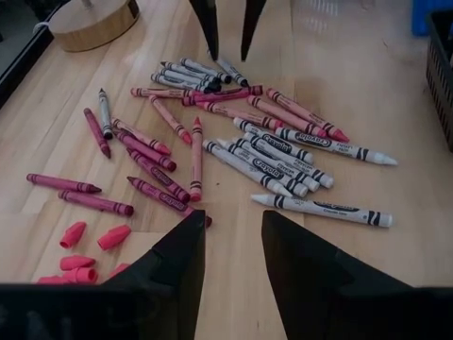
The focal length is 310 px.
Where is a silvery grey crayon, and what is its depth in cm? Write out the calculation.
Location: (352, 213)
Endpoints: (251, 196), (391, 221)
Size in the image = √((391 - 251)² + (221 - 196)²) = 142 px
Physical size ≈ 9.2 cm
Depth = focal length × physical size / size in the image = 310 × 9.2 / 142 = 20.1 cm
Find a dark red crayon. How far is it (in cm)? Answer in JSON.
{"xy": [94, 202], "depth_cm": 25.9}
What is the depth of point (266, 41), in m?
0.352
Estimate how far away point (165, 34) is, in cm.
42.2
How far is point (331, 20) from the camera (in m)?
0.344
